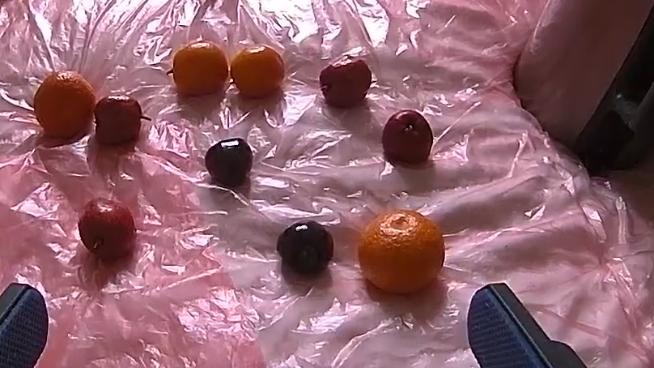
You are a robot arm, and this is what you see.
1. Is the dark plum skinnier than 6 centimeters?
yes
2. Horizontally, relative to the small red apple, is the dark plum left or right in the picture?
right
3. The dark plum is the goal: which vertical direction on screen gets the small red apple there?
down
